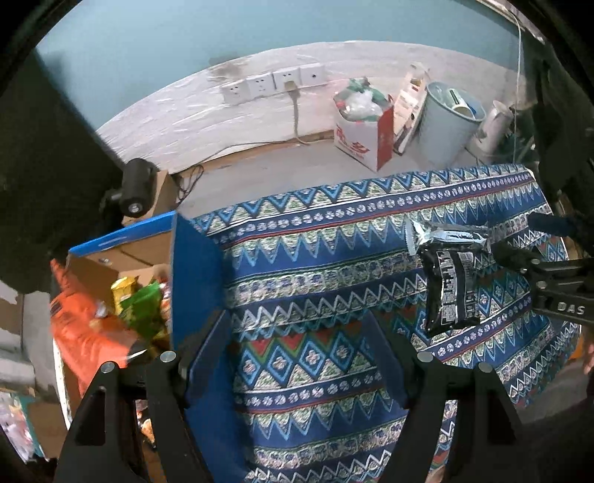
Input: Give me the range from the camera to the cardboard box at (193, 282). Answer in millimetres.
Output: Approximately 198 millimetres.
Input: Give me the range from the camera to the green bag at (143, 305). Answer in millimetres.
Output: Approximately 205 millimetres.
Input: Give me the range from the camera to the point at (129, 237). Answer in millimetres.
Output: Approximately 206 millimetres.
